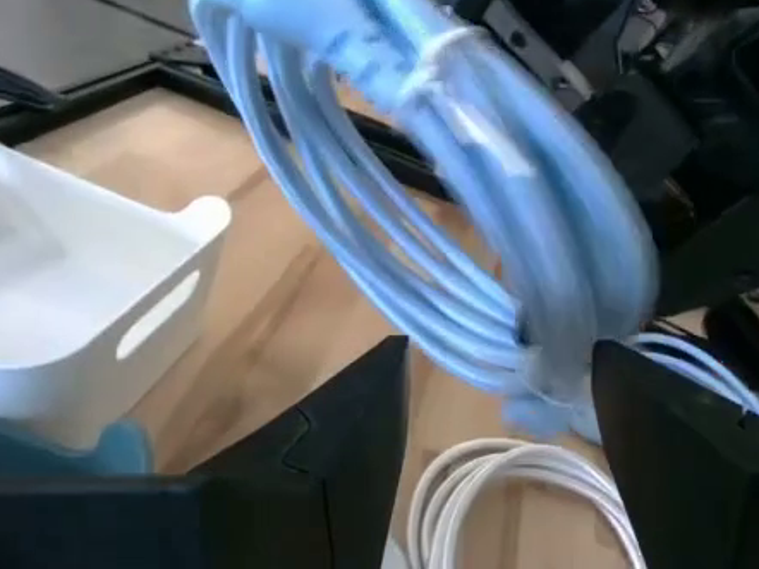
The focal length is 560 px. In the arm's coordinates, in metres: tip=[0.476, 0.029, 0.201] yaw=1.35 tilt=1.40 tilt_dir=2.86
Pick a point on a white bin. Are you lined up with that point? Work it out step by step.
White bin: pixel (55, 275)
Going straight down, the gripper lands at: (502, 361)
Offset right in the picture: about -0.194 m
Offset up in the picture: about 0.184 m
Picture right, in the arm's axes = (cos(yaw), sin(yaw)) = (cos(1.35), sin(1.35)) = (0.219, 0.976)
Picture up, in the arm's axes = (-sin(yaw), cos(yaw)) = (-0.976, 0.219)
Move = offset right * picture right + offset up * picture up = -0.194 * (0.219, 0.976) + 0.184 * (-0.976, 0.219) = (-0.222, -0.149) m
Target = tip + move = (0.476, 0.029) + (-0.222, -0.149) = (0.254, -0.120) m
Distance to move = sqrt((-0.222)^2 + (-0.149)^2) = 0.267 m
Lined up (within 0.02 m)? 0.267 >= 0.02, so no
